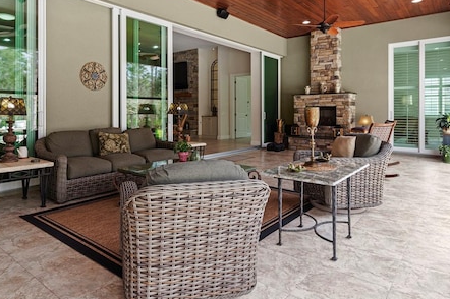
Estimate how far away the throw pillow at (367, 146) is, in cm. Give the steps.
Edge pixels: (354, 145), (381, 145)
Physical span ≈ 29.4 cm
Span in pixels = 381 − 354 = 27 px
Focal length ≈ 330 px
Depth = focal length × physical span ÷ span in pixels = 330 × 29.4 ÷ 27 = 359.3 cm
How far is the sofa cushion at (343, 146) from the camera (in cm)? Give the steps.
Edge pixels: (331, 146), (355, 146)
Physical span ≈ 27.5 cm
Span in pixels = 355 − 331 = 24 px
Depth = focal length × physical span ÷ span in pixels = 330 × 27.5 ÷ 24 = 378.1 cm
